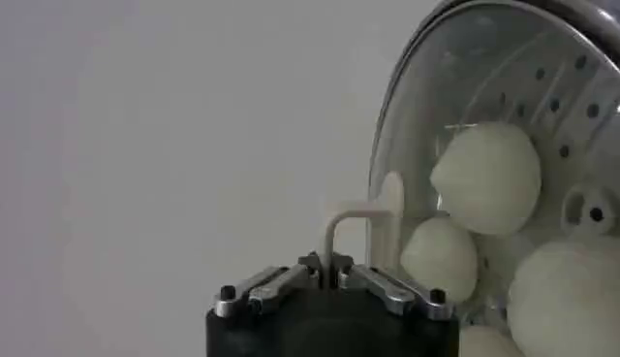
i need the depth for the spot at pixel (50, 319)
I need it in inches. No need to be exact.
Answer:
approximately 20 inches
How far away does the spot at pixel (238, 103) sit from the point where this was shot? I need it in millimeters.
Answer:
approximately 466 millimeters
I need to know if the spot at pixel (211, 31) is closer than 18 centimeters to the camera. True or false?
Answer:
false
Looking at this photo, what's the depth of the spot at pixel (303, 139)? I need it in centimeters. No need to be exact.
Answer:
approximately 48 centimeters
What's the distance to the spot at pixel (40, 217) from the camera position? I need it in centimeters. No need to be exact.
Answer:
approximately 48 centimeters
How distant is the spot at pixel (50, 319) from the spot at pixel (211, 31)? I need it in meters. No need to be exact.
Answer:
approximately 0.52 meters
